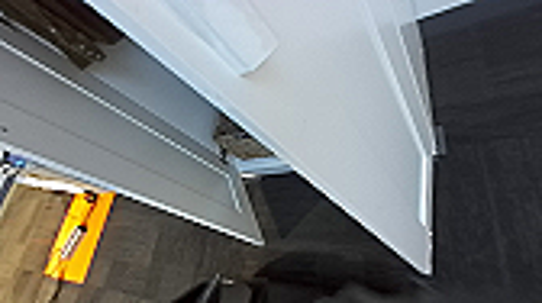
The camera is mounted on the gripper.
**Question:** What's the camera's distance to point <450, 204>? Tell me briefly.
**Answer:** Measured from the camera, point <450, 204> is 32.9 inches away.

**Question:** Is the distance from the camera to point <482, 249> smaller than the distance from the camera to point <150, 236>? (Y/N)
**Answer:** Y

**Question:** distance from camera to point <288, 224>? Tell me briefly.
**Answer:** The camera is separated from point <288, 224> by 44.2 inches.

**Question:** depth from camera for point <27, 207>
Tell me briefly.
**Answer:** The depth of point <27, 207> is 106.9 inches.

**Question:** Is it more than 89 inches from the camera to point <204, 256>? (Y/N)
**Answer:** N

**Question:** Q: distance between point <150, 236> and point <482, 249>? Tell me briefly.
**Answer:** The distance separating point <150, 236> and point <482, 249> is roughly 57.1 inches.

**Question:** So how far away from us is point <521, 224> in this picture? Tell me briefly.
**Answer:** In camera coordinates, point <521, 224> has a depth of 28.7 inches.

